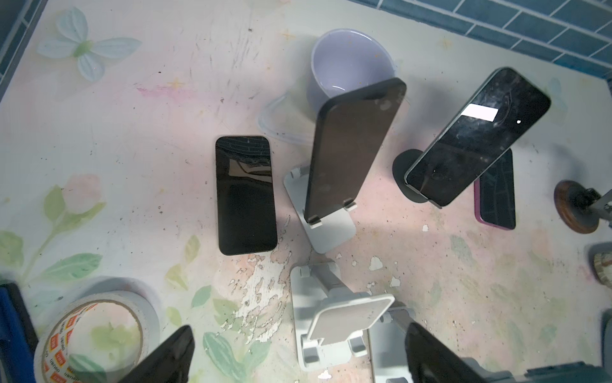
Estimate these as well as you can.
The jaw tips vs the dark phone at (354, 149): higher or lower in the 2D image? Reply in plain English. The jaw tips are lower in the 2D image.
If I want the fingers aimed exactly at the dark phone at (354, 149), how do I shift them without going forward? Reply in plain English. 49 mm to the right and 49 mm up should do it.
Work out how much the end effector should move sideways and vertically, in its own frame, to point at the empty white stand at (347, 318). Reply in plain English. The alignment correction needed for the empty white stand at (347, 318) in the gripper frame is 43 mm to the right and 68 mm down.
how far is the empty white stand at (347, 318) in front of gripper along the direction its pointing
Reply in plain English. The empty white stand at (347, 318): 60 mm.
